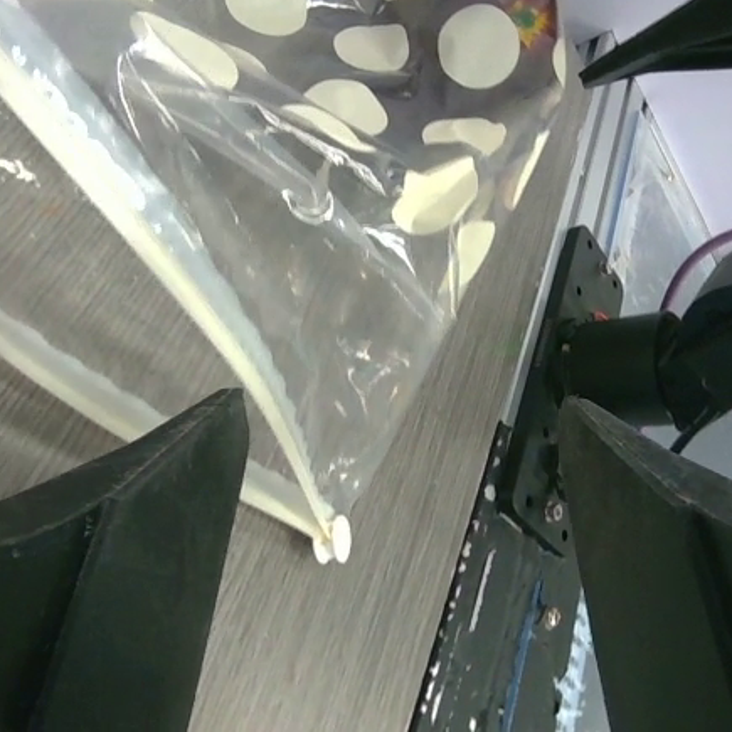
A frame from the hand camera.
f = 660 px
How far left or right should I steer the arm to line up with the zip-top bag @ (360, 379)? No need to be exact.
left: 18 millimeters
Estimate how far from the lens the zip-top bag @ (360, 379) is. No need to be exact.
roughly 263 millimeters
